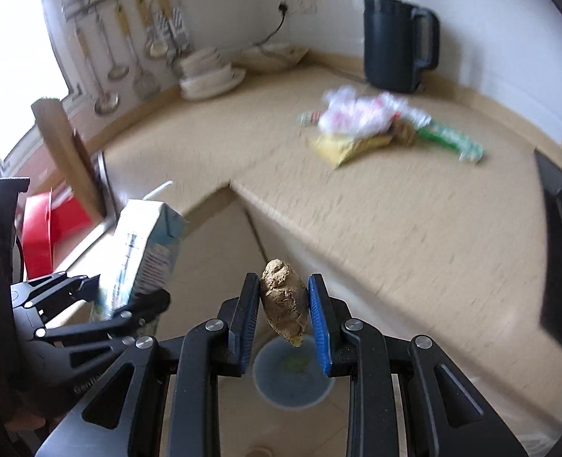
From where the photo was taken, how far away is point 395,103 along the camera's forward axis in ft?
1.08

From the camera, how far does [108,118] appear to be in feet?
1.69

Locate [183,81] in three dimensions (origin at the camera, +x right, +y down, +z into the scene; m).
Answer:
(-0.271, -0.402, 0.504)

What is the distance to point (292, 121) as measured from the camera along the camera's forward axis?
0.38 m

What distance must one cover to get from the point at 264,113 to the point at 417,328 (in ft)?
1.43

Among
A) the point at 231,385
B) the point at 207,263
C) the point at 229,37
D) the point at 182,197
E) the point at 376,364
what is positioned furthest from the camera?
the point at 231,385

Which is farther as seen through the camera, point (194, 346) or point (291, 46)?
point (291, 46)

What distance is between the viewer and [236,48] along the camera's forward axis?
663 millimetres

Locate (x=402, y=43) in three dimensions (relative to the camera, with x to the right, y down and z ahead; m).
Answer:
(0.253, -0.385, 0.319)

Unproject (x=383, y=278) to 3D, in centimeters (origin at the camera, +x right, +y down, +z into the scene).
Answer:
(8.8, 4.3, 18.2)

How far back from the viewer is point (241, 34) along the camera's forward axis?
0.64 meters

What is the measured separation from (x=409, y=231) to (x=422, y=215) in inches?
1.19

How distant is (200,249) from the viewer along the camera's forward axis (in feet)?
1.11

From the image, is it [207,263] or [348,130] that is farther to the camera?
[207,263]

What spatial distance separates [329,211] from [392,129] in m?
0.17

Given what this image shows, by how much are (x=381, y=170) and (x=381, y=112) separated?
81 mm

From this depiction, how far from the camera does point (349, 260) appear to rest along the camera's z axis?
199mm

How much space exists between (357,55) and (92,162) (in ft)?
2.77

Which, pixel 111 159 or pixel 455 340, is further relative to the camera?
pixel 111 159

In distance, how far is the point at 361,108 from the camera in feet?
0.91

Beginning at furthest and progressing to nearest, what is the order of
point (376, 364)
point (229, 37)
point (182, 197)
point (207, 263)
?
point (229, 37) > point (207, 263) > point (182, 197) > point (376, 364)

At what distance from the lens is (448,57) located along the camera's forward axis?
0.35 m

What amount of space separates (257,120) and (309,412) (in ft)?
3.12
